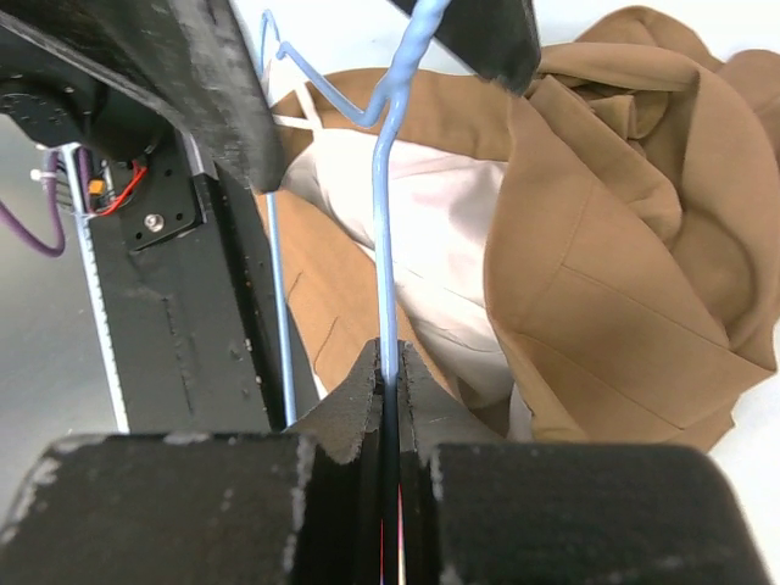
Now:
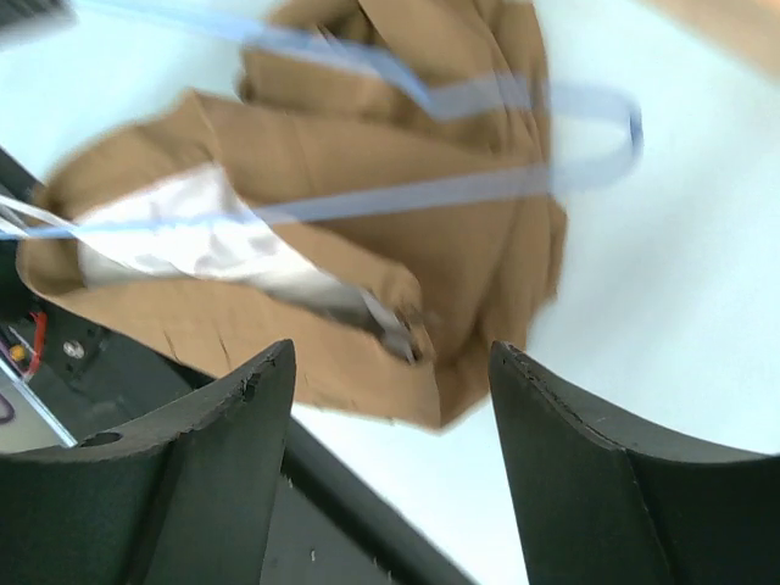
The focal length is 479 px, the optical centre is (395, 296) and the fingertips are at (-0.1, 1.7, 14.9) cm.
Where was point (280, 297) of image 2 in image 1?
[418, 331]
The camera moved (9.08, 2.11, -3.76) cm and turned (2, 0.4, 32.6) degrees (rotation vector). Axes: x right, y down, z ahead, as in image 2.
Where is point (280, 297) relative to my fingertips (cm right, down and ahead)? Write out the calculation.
In image 1: (418, 331)
Lens distortion: small
Corrected for the turn = (418, 331) rotated by (-2, -0.4, -32.6) degrees = (435, 330)
Parallax in x = 435 - 280 = 155 px
Pixels from centre = 435 - 395 = 40 px
Depth = (focal length × move right - pixels from centre × move ahead) / parallax = (479 × 9.08 - 40 × (-3.76)) / 155 = (4349.32 - (-150.4)) / 155 = 4499.72 / 155 = 29.0 cm
Right of the camera = (x - centre x) × depth / focal length = (280 - 395) × 29.0 / 479 = -7.0 cm
Down from the camera = (y - centre y) × depth / focal length = (297 - 296) × 29.0 / 479 = 0.1 cm
From the fingertips = (right, down, depth) - fingertips = (-7.0, 0.1, 29.0) - (-0.1, 1.7, 14.9) = (-6.9, -1.6, 14.1) cm
Between the fingers? no
